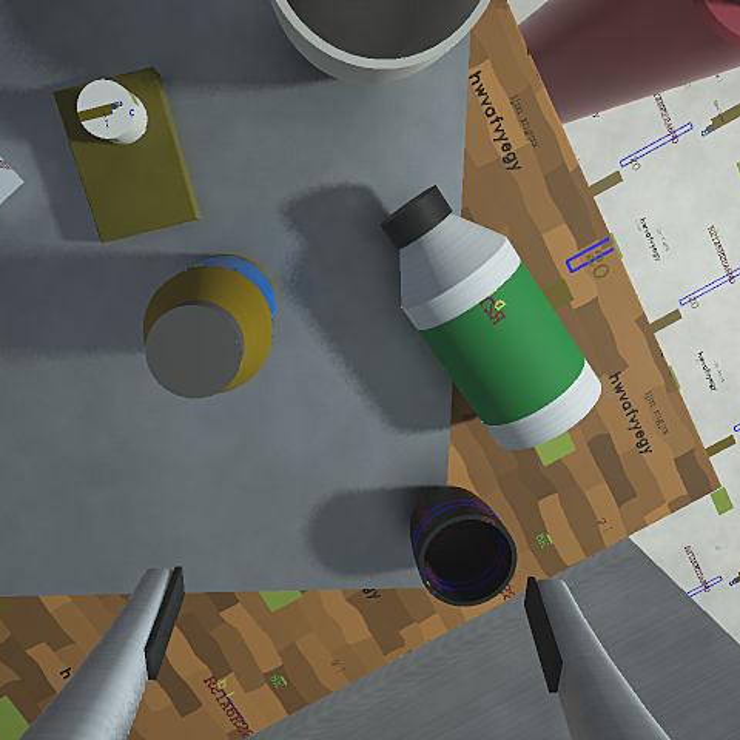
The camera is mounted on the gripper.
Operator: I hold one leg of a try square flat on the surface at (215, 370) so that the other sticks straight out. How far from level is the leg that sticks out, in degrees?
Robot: about 90 deg
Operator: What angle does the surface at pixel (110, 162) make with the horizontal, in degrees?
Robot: about 0 deg
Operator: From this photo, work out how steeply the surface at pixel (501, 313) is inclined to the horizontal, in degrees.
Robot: about 8 deg
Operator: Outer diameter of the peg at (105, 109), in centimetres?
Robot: about 2cm
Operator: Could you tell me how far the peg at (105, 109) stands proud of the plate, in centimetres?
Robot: about 3cm
